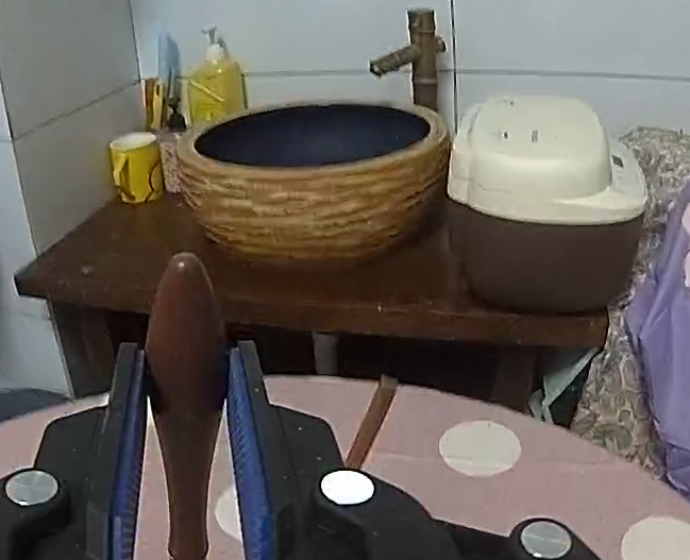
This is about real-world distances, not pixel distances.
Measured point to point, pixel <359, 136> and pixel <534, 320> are 43 centimetres apart.
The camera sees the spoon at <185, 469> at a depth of 12 centimetres.
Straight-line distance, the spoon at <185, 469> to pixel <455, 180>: 62 centimetres.
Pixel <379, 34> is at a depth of 106 centimetres.
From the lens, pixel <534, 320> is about 72 centimetres away.
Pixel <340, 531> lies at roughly 8 centimetres from the camera.
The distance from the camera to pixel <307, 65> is 110 centimetres.
